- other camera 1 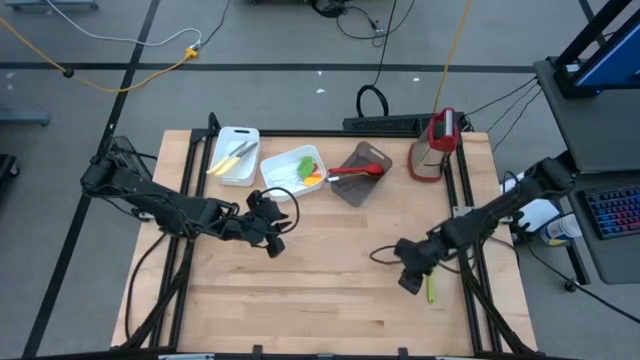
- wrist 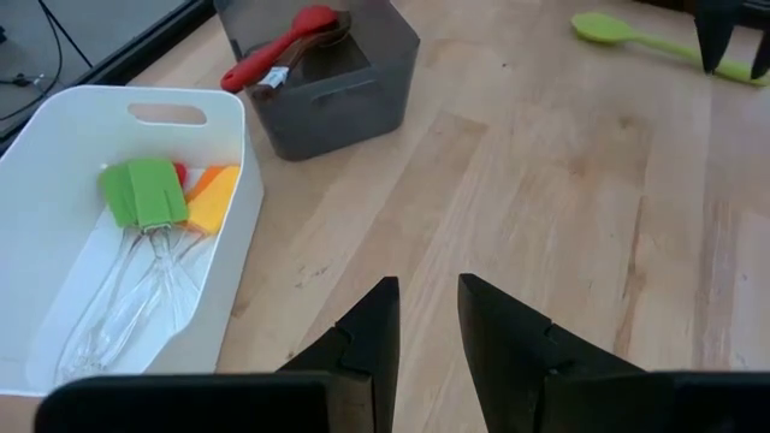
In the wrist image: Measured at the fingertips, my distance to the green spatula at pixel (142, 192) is 0.260 meters.
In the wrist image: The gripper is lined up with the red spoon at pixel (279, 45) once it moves 0.101 meters left and 0.083 meters up.
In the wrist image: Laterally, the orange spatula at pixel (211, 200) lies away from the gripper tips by 0.144 meters left.
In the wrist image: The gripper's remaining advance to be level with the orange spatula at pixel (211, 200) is 0.186 meters.
